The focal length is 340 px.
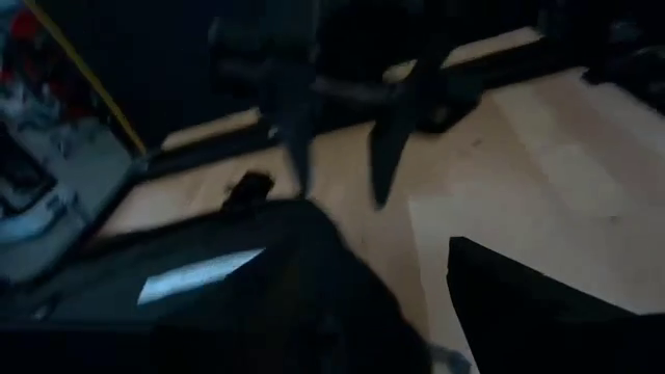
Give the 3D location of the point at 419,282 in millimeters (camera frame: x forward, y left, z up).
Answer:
(267, -67, -73)

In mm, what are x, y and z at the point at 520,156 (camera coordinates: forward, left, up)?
(340, -188, 35)

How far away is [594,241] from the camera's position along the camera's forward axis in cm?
24.6

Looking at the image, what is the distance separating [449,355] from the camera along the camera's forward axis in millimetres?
220

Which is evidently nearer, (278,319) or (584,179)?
(278,319)

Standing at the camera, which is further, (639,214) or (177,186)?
(177,186)

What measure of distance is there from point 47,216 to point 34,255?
0.456 m

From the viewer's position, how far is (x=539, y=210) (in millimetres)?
283

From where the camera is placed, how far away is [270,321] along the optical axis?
0.240ft

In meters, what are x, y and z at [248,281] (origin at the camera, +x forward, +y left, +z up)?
(0.072, 0.019, -0.019)

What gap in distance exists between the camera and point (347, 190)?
38.4 cm

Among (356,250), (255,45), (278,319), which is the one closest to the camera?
(278,319)

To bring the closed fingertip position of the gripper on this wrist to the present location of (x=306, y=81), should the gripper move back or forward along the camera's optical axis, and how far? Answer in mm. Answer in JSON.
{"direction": "forward", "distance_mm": 89}

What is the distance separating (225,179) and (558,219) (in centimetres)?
40.9

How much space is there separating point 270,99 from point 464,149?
9.85 inches

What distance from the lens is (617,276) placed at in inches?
8.77

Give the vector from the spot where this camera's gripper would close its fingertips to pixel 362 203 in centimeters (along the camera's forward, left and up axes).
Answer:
(25.0, -1.8, 0.6)

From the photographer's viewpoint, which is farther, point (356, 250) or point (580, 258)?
point (356, 250)

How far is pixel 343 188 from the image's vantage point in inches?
15.31

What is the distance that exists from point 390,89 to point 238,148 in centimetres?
36.3

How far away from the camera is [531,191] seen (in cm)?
30.1

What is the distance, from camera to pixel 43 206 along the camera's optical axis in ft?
9.245

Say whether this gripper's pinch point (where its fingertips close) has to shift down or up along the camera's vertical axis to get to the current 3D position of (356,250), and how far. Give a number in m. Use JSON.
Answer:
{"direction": "down", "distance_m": 0.036}

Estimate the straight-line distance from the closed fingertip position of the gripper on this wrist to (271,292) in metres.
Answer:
0.044

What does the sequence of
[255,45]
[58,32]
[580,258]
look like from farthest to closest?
1. [58,32]
2. [580,258]
3. [255,45]

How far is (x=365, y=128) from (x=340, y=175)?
0.347ft

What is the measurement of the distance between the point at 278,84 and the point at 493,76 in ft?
1.230
